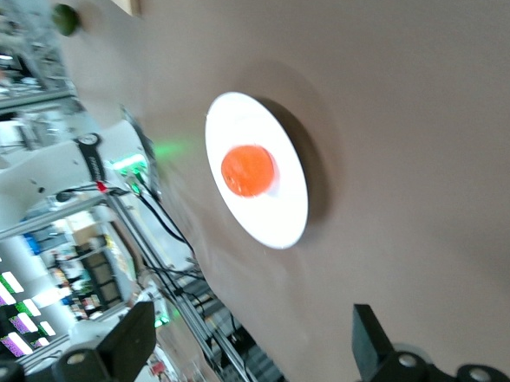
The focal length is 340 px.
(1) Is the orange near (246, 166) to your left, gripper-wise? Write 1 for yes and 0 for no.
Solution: 1
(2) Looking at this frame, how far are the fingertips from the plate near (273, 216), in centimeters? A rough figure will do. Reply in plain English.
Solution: The distance separating the plate near (273, 216) from the fingertips is 32 cm.
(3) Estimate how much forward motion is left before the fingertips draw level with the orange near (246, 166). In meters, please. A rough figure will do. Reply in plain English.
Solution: Counting only the direction the gripper points, the orange near (246, 166) is ahead of the jaw tips by 0.29 m.
